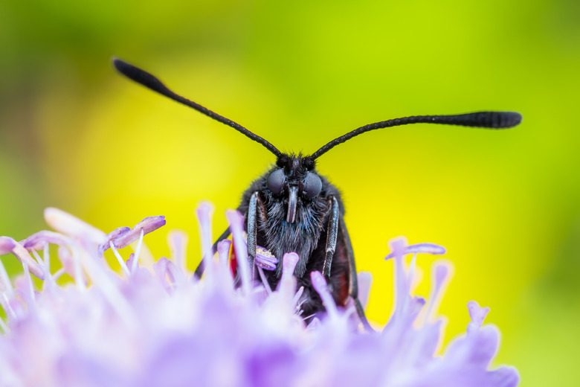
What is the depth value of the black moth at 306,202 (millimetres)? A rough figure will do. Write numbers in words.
Forty-four millimetres.
